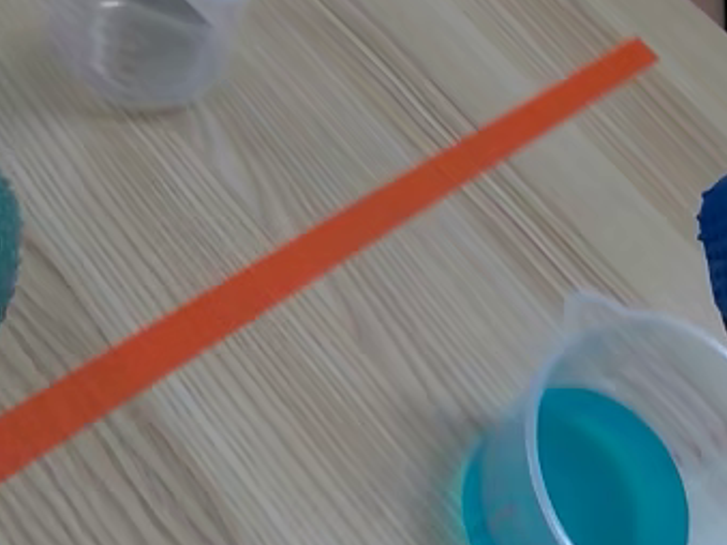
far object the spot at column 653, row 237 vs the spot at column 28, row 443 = spot at column 653, row 237
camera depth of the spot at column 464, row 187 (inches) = 15.3
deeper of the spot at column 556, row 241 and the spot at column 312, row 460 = spot at column 556, row 241
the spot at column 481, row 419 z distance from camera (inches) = 13.3
